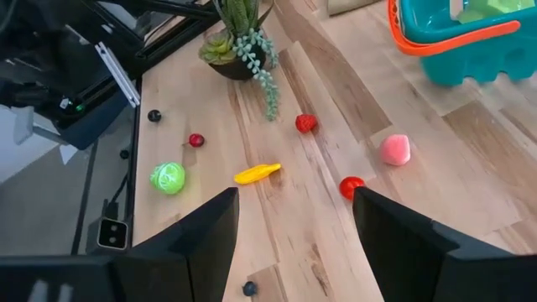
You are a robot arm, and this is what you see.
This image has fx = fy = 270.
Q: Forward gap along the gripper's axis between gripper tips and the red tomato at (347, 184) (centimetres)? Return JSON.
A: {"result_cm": 15.6}
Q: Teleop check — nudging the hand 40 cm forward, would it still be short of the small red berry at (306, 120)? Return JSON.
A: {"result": false}
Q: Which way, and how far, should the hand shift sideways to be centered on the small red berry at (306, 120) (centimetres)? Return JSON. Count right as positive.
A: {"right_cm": 3.0}
